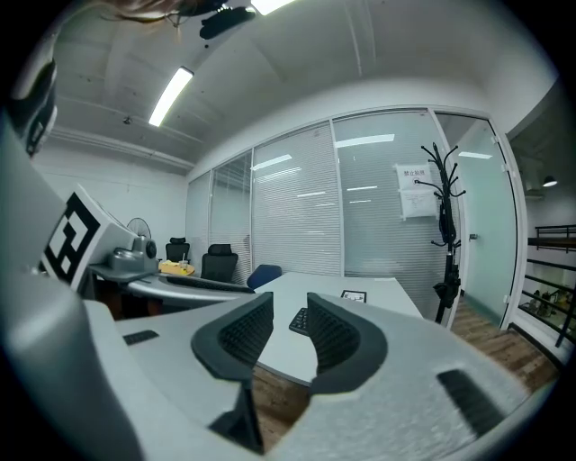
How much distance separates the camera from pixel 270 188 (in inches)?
62.72

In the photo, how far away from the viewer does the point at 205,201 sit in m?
2.355

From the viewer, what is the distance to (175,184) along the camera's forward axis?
274.4cm

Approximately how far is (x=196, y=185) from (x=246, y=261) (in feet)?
7.325

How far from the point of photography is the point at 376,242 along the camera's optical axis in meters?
1.035

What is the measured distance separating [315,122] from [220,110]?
2.356 m

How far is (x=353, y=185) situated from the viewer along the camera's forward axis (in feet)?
3.767

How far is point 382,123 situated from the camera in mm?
987

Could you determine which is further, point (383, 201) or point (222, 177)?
point (222, 177)

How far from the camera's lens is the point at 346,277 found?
1094 millimetres

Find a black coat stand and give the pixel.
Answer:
(443, 225)

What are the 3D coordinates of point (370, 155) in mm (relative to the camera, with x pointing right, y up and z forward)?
(758, 660, 1067)

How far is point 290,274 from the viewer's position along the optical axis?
1302 millimetres

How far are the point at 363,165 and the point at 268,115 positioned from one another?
5.228 feet

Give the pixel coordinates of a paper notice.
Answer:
(415, 203)

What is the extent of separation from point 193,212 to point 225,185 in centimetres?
122.1

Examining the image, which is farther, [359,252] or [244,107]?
[244,107]

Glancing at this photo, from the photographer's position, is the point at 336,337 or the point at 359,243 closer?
the point at 336,337

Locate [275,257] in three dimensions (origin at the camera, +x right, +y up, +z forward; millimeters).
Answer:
(-150, -352, 1507)
